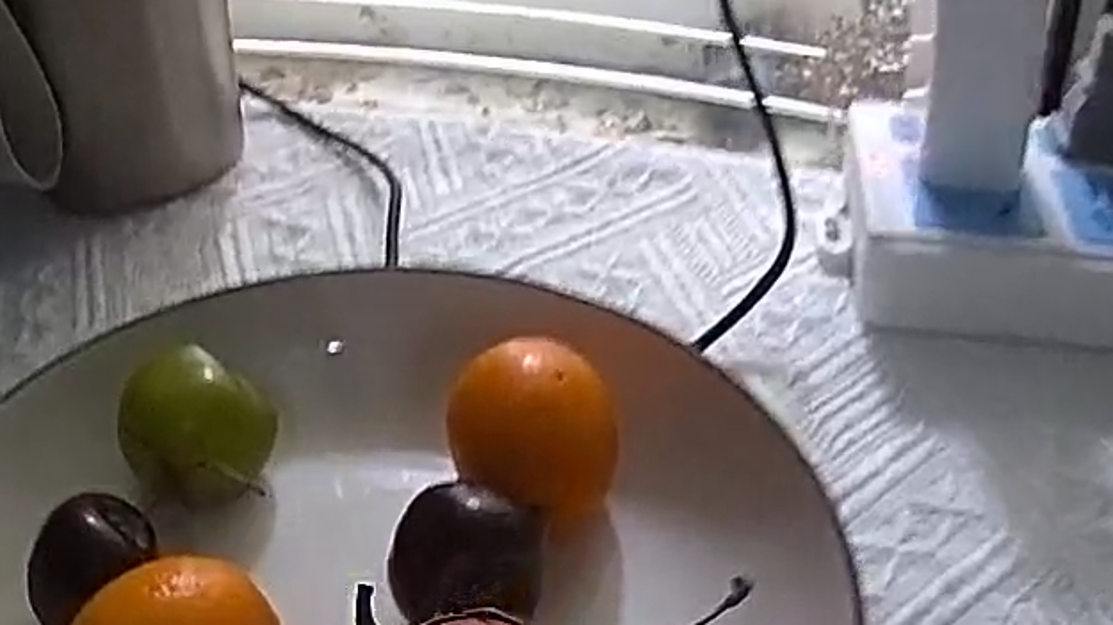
Query: To spot the power strip near the beginning of an edge-to-edge sweep of the photo, should the sweep begin at the right or left edge?
Result: Right
Query: If the photo is trimmed a little at a time from the top, which of the green fruit located at (196, 421) or the power strip gets cut off first?
Result: The power strip
Query: To get the power strip sliding toward the green fruit located at (196, 421), which side of it do I hit, right or left, camera view?
Result: Right
Query: Viewed in portrait after a clockwise quarter-turn, does the green fruit located at (196, 421) lie toward the bottom or top?
Result: Top
